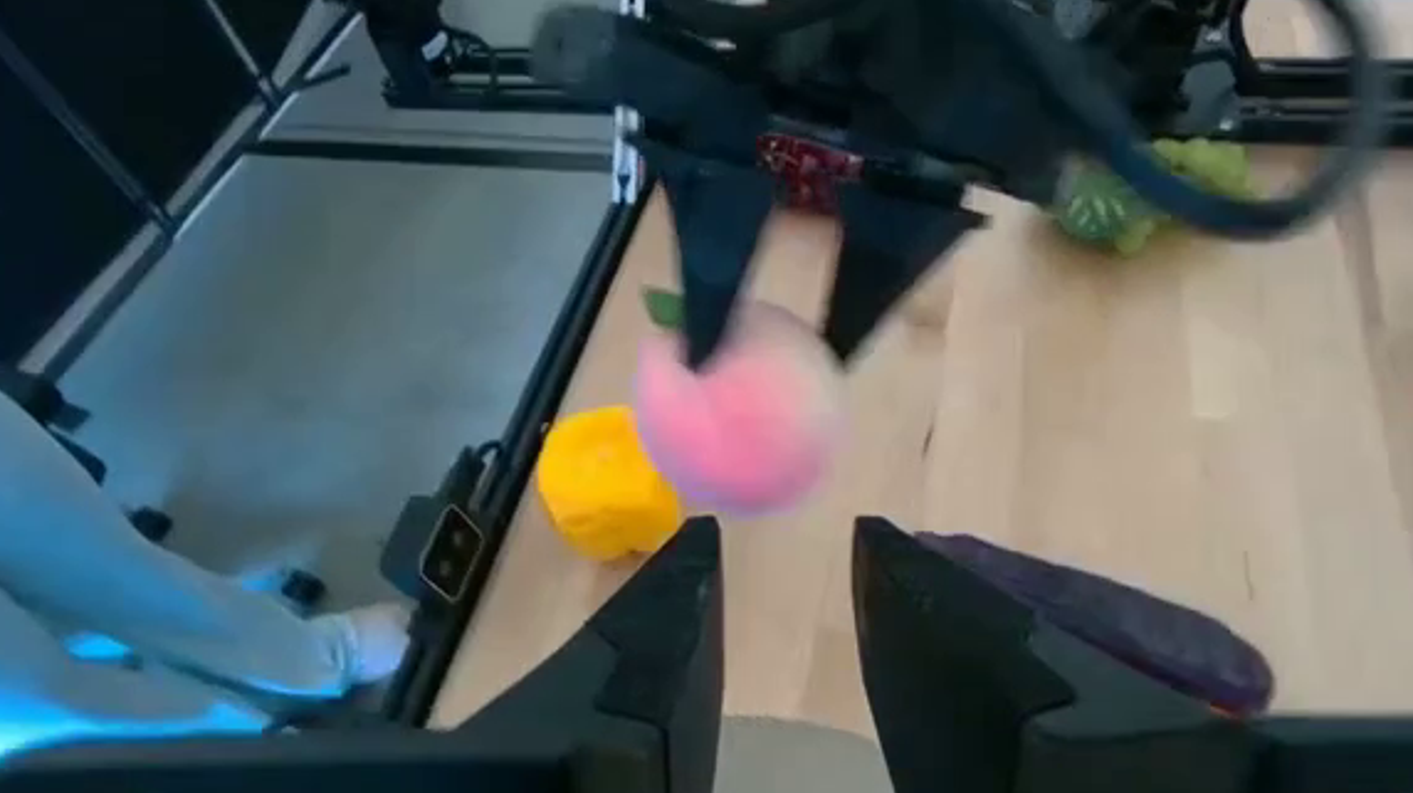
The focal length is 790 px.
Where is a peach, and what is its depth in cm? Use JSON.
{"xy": [742, 423], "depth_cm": 25.8}
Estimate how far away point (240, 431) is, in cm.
167.3
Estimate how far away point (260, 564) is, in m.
1.48
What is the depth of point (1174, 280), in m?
0.51
